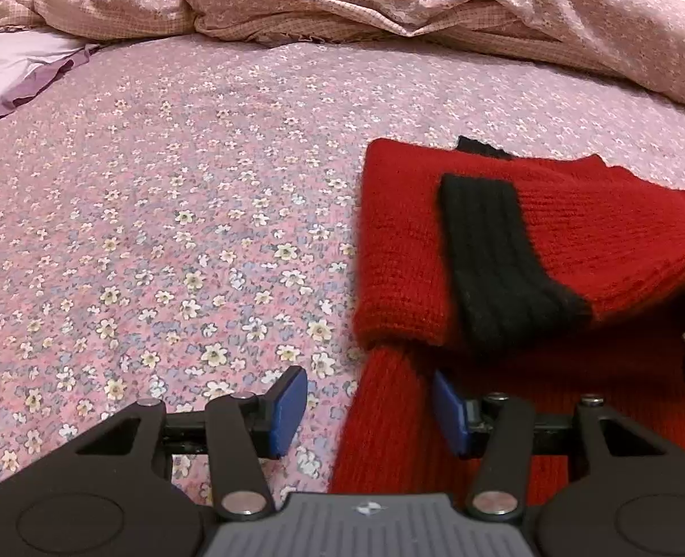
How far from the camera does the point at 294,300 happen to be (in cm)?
19.9

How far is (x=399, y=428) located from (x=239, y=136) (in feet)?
0.845

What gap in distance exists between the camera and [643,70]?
0.423 meters

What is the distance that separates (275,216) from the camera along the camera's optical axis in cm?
24.2

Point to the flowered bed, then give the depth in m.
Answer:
[156,239], 0.228 m

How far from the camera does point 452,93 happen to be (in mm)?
385

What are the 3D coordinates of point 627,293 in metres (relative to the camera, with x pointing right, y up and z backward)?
(0.106, -0.006, -0.133)

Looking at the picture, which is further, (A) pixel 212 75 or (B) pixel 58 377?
(A) pixel 212 75

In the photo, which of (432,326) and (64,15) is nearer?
(432,326)

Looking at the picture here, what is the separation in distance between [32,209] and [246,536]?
1.003ft

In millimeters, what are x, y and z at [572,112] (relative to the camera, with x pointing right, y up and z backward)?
(238, 174, -372)

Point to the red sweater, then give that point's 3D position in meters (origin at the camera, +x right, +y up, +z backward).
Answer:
(586, 216), at (0.115, 0.029, -0.175)

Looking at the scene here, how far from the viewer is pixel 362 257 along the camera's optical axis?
0.619ft

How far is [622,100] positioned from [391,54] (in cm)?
29.6

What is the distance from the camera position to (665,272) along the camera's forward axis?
0.411 ft

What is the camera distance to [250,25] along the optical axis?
476 millimetres

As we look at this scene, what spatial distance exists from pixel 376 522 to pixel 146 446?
0.049 m

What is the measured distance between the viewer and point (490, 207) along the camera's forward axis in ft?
0.597

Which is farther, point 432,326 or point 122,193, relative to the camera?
point 122,193
